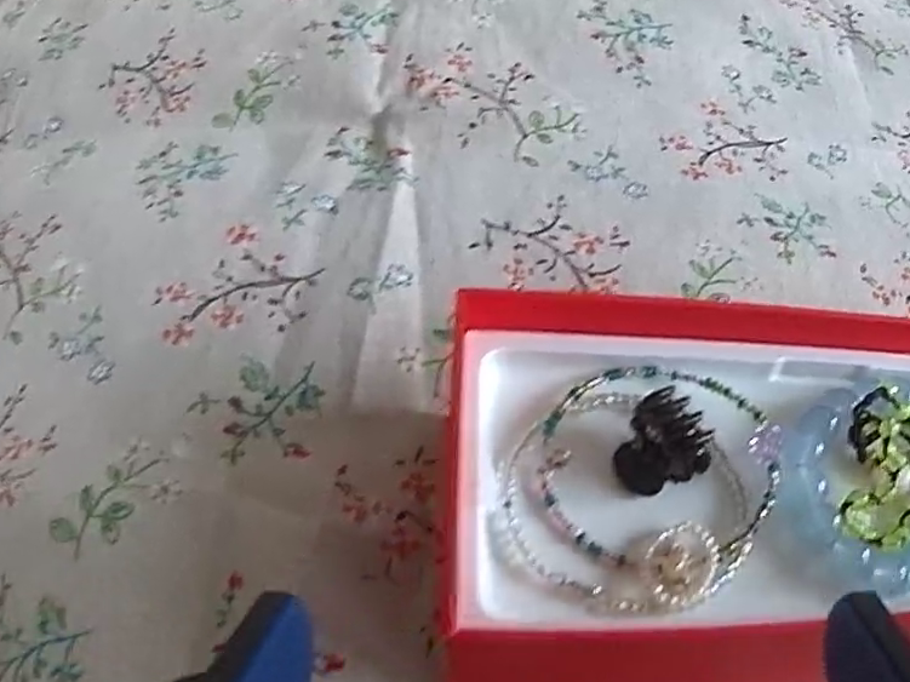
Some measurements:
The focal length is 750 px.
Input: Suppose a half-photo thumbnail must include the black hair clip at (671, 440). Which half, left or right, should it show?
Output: Right.
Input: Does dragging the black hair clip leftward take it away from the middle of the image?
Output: No.
